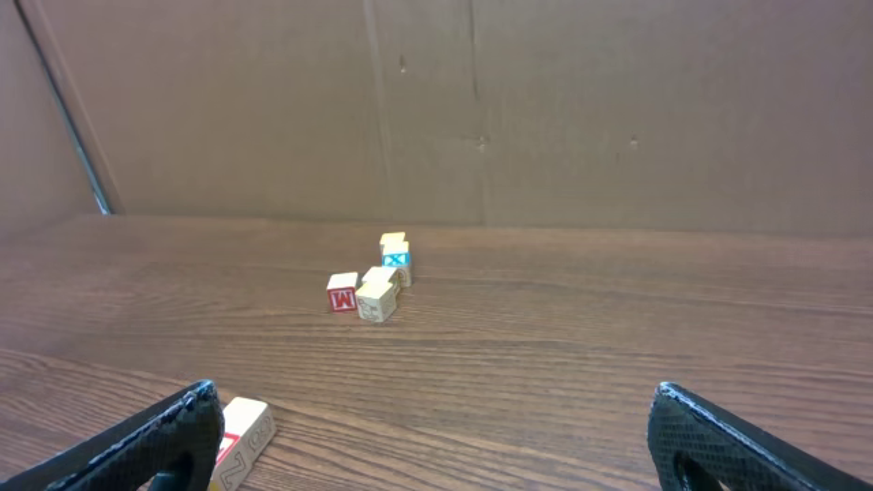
width of the cream cube near x=377, y=300? Tell me briefly.
Answer: From the image, the width of the cream cube near x=377, y=300 is estimated at 0.038 m.
camera to the cream cube near x=377, y=300 distance pls
Tell me briefly.
Answer: The cream cube near x=377, y=300 appears at a camera distance of 0.442 m.
